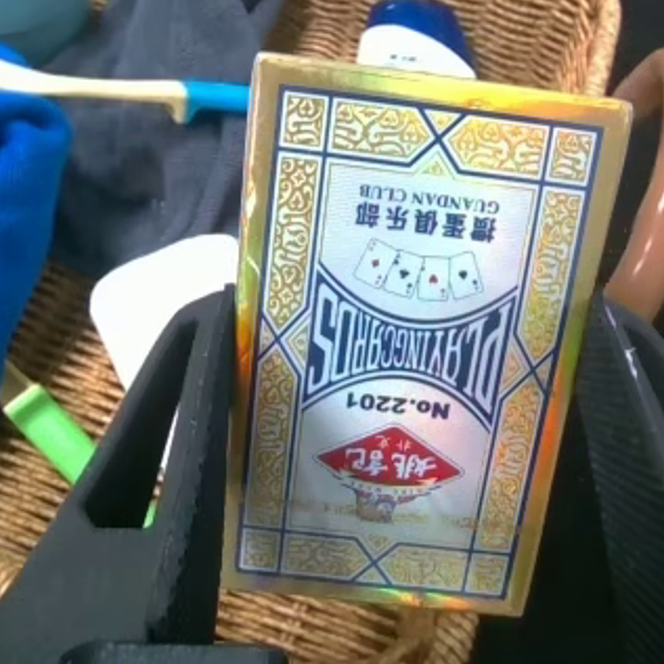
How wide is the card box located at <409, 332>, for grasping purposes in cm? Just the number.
6.2
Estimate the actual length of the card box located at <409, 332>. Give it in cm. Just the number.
10.0
